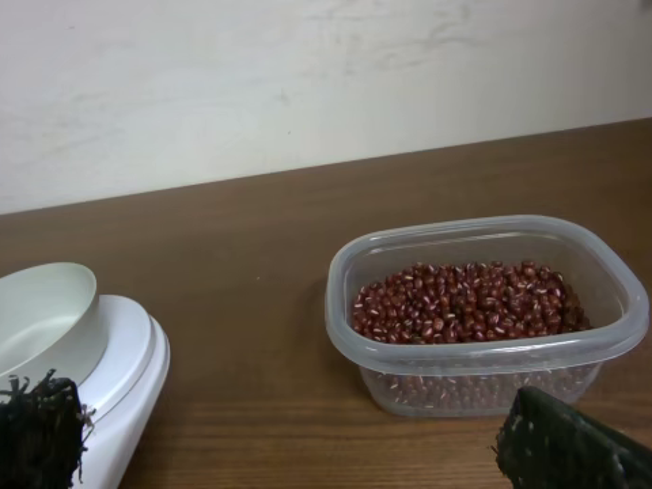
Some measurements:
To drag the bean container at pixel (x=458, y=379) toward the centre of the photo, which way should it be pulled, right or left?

left

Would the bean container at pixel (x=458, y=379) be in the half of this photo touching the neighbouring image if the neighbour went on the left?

no

